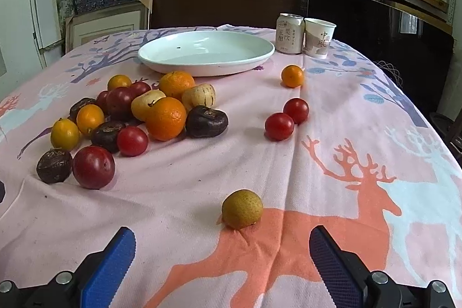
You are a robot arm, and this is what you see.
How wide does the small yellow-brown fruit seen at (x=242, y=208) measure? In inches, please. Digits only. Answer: 1.2
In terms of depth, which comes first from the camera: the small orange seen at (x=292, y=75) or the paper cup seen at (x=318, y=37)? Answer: small orange
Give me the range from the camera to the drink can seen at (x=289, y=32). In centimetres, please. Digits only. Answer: 44.5
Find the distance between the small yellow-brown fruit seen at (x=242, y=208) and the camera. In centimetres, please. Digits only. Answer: 15.8
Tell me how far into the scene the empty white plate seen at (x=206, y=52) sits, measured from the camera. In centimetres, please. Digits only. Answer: 46.4
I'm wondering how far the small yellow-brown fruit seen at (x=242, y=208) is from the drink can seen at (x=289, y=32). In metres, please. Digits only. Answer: 0.446
